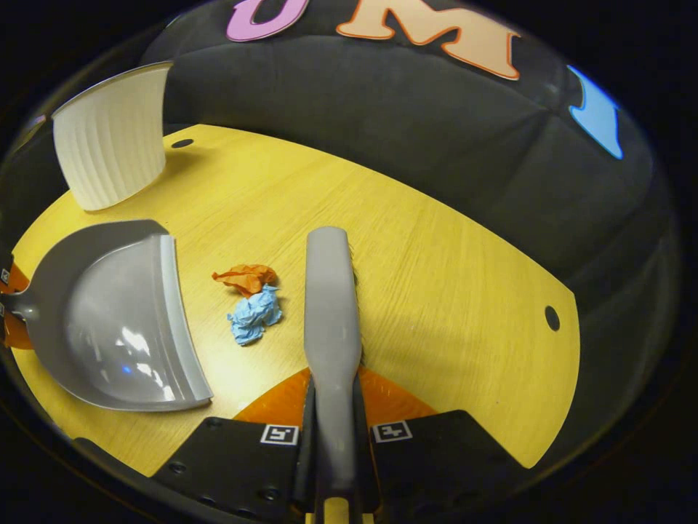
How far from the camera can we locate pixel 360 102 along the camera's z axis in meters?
0.359

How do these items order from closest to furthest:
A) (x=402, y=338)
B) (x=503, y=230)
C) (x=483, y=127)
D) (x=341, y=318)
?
(x=341, y=318) < (x=402, y=338) < (x=483, y=127) < (x=503, y=230)

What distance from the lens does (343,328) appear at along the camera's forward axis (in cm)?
12.5

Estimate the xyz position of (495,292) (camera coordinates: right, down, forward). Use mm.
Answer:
(221, 49, 298)

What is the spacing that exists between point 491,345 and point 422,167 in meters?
0.391

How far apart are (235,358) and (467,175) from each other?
50.7 centimetres

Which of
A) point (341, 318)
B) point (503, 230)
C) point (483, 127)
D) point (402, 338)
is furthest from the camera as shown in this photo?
point (503, 230)

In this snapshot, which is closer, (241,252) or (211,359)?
(211,359)

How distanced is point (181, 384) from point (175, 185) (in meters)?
0.341

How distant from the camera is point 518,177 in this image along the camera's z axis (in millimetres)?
350

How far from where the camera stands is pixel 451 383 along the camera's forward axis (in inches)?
7.55

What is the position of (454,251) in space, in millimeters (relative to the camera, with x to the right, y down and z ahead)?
(161, -19, 329)

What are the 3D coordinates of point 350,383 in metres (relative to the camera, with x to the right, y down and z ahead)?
(0.002, 0.071, 0.106)

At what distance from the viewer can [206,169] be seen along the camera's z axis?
333mm

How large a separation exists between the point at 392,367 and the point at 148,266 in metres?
0.285

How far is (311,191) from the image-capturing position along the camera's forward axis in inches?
13.34

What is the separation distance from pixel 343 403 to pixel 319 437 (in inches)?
0.95

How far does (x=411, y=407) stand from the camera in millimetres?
84

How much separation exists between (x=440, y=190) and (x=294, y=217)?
0.328 metres

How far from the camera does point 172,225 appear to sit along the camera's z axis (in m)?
0.235

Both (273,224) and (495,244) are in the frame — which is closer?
(273,224)

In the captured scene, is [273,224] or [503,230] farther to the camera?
[503,230]

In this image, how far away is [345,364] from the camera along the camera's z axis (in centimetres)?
11.1
